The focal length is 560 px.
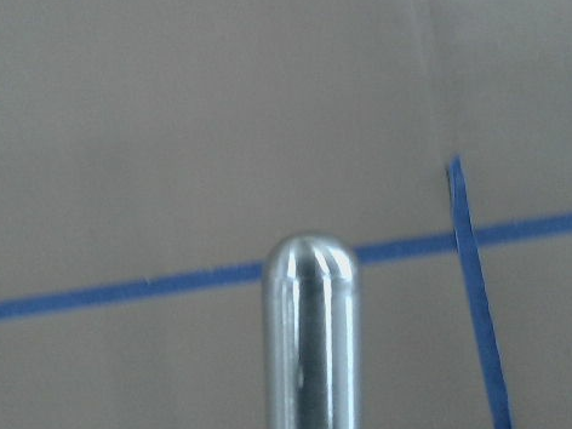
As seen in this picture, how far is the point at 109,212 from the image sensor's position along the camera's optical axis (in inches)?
14.60

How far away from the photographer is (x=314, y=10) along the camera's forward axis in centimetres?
38.4

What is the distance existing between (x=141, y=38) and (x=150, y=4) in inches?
1.09

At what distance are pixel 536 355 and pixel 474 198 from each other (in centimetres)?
9.2

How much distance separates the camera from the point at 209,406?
330 millimetres

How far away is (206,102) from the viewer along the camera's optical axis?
380 millimetres

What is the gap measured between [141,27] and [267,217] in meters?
0.173

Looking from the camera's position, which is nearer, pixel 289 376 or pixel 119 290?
pixel 289 376

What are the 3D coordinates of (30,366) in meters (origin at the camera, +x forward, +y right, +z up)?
(0.353, -0.159, -0.095)

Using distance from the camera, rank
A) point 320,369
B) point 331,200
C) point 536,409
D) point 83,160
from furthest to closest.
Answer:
point 83,160
point 331,200
point 536,409
point 320,369

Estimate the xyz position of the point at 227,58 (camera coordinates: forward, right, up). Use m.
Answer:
(0.386, -0.041, 0.108)

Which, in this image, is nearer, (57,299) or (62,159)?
(57,299)

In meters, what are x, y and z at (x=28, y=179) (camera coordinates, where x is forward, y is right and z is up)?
(0.386, -0.178, 0.024)

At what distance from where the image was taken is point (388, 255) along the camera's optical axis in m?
0.333

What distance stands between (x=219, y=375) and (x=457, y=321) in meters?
0.139

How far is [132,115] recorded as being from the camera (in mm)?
386

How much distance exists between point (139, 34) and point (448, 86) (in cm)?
21.9

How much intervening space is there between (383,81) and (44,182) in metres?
0.239

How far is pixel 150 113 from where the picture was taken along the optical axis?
0.384m

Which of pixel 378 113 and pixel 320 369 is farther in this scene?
pixel 378 113

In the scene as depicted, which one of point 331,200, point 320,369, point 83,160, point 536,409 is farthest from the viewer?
point 83,160

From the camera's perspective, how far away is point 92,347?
0.349m

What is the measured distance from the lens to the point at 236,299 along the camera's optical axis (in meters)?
0.343
